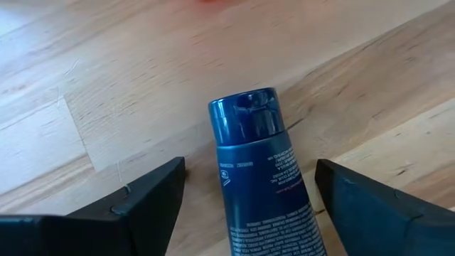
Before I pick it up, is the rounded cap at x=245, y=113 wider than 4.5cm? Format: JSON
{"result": false}

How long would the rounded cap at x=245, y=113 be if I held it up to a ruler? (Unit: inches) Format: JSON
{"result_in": 1.1}

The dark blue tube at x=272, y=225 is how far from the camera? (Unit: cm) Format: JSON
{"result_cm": 8.9}

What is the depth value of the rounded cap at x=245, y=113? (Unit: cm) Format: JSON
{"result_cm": 8.6}

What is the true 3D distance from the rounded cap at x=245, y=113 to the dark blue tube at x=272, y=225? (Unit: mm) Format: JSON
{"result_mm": 44}

